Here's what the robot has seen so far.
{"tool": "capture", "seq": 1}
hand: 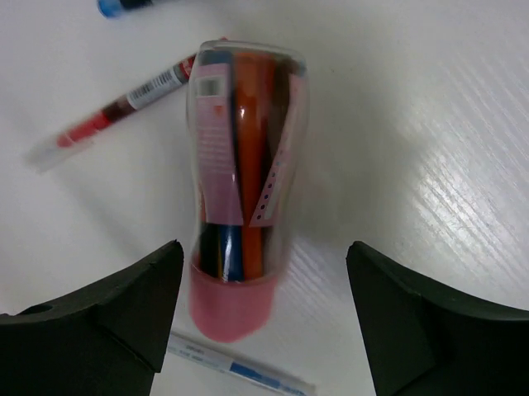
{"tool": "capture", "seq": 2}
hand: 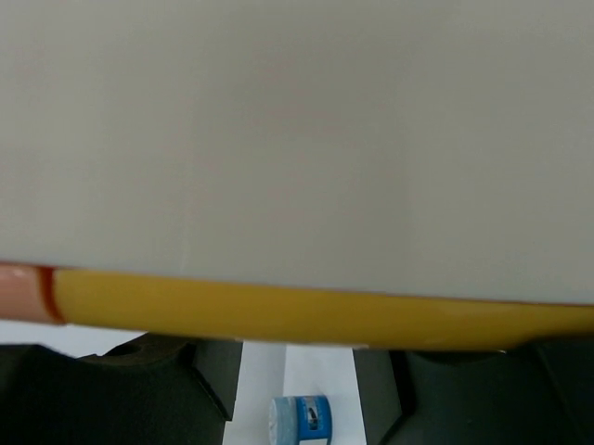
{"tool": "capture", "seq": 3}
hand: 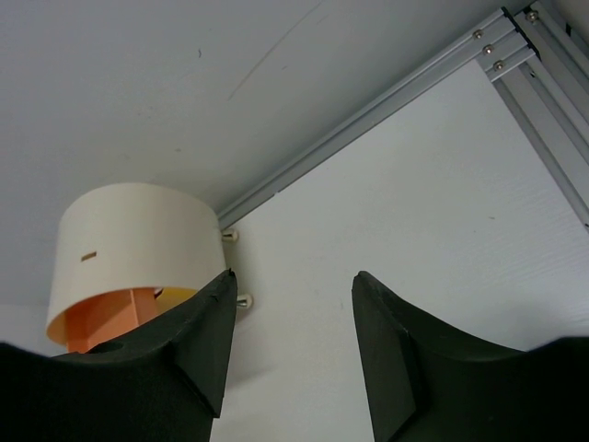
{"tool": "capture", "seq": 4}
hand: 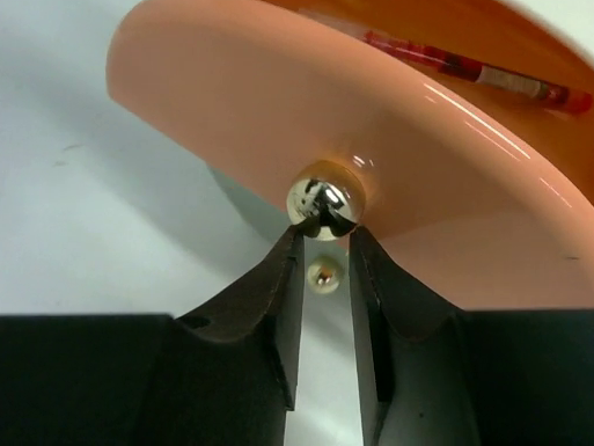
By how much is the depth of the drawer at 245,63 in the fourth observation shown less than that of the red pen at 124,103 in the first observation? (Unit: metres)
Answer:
0.036
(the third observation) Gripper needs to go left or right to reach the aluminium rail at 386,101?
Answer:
right
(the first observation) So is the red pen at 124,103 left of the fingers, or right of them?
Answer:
left
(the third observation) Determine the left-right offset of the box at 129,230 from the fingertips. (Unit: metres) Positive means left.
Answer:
+0.215
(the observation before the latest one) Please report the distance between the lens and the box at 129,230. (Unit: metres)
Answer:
0.461
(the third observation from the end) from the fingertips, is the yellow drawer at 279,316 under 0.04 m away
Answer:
No
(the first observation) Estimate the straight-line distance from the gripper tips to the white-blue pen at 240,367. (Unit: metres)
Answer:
0.096
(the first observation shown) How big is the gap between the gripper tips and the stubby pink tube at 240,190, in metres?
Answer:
0.039
